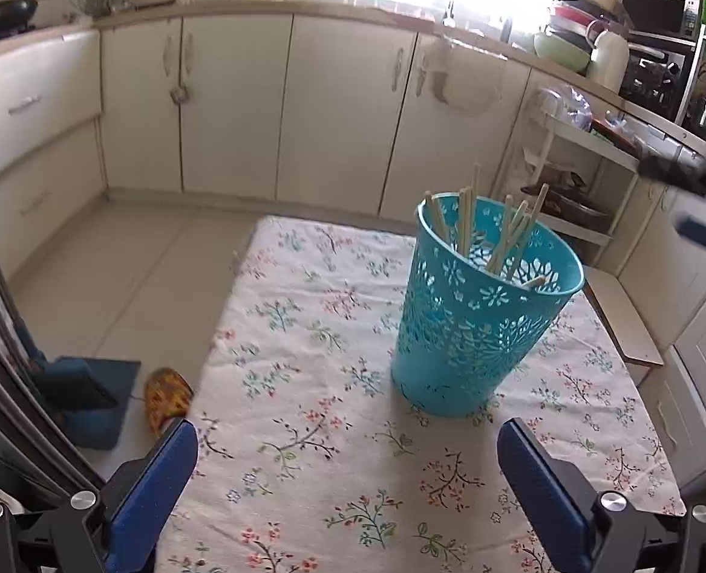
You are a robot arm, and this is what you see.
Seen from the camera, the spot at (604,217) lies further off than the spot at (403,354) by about 24.4 inches.
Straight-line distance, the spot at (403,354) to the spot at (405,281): 6.4 inches.
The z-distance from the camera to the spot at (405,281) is 18.0 inches.
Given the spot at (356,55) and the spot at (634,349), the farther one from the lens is the spot at (356,55).
